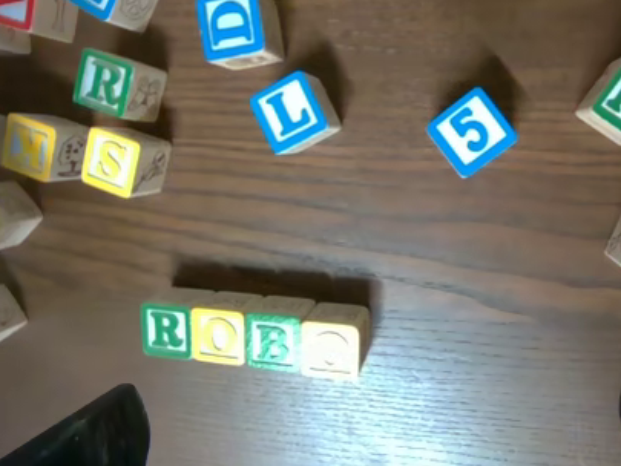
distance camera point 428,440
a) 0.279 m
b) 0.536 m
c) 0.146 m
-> a
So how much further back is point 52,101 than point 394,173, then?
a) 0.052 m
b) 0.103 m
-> a
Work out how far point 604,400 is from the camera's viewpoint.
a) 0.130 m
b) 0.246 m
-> b
